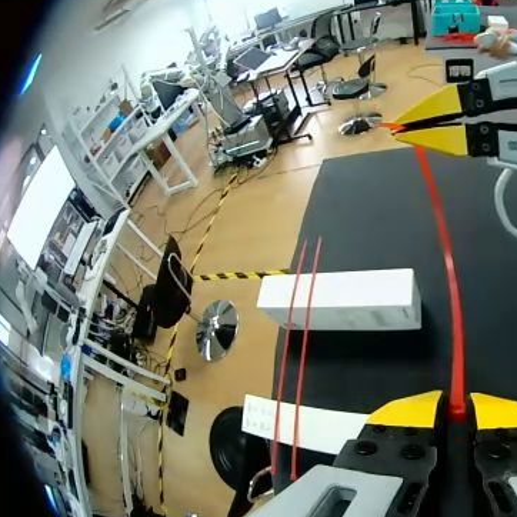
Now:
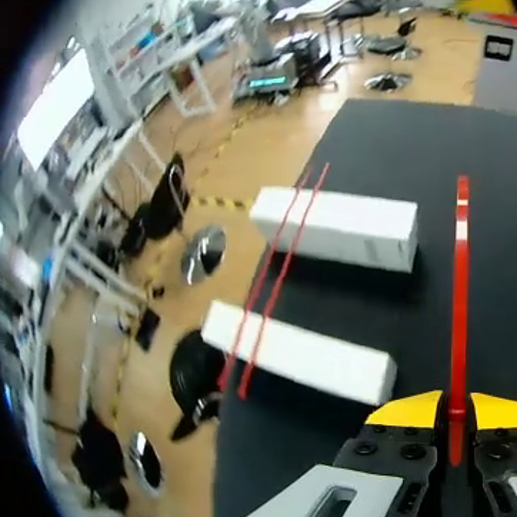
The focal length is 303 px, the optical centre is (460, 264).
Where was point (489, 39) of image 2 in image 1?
[448, 63]
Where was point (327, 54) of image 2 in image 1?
[296, 107]
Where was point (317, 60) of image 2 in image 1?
[287, 115]
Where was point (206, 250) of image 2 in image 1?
[218, 326]
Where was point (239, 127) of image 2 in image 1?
[224, 197]
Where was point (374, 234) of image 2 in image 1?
[379, 305]
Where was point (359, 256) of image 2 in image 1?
[369, 324]
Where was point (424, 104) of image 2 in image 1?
[400, 151]
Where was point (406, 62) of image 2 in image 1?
[373, 100]
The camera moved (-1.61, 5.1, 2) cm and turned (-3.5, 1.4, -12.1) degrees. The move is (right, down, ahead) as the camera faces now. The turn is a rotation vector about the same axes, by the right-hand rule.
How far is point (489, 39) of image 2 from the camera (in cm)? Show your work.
Match in image 1: (448, 63)
Lens distortion: too large to triangulate
Estimated depth ≈ 132.7 cm
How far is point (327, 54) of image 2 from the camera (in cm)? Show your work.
Match in image 1: (296, 107)
Lens distortion: too large to triangulate
Estimated depth ≈ 220.7 cm
